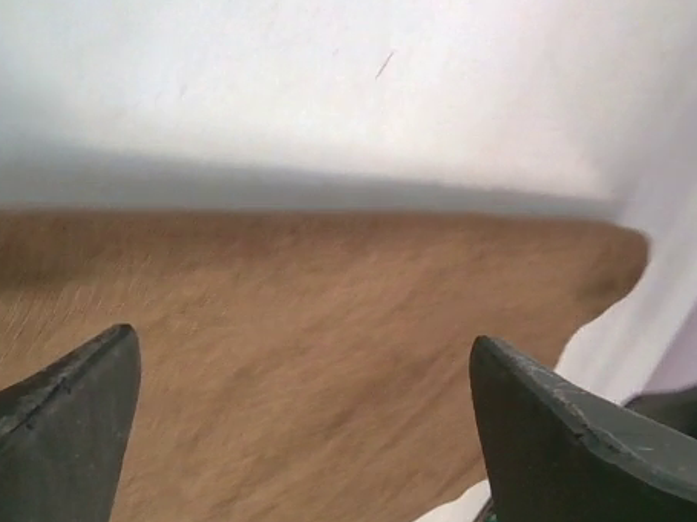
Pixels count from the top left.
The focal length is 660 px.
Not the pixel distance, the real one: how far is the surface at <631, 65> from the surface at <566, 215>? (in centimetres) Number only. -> 9
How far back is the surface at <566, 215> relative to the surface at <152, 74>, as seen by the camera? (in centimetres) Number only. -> 25
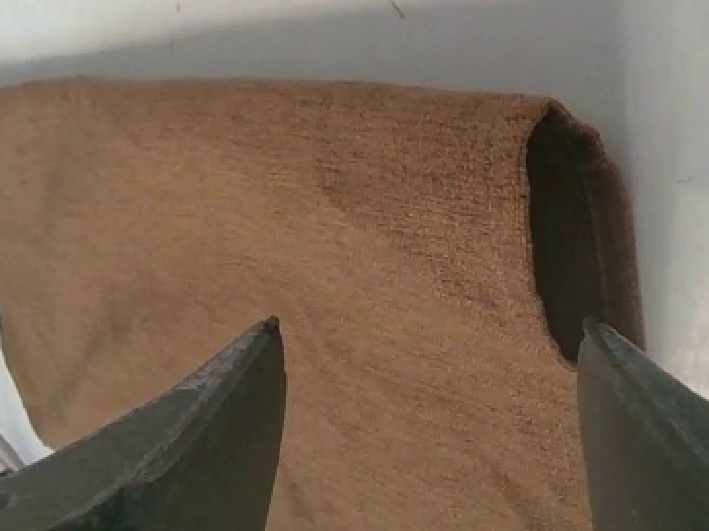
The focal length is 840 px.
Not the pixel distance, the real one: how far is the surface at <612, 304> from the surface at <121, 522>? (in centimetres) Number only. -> 13
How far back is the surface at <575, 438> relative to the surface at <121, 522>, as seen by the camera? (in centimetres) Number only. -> 12
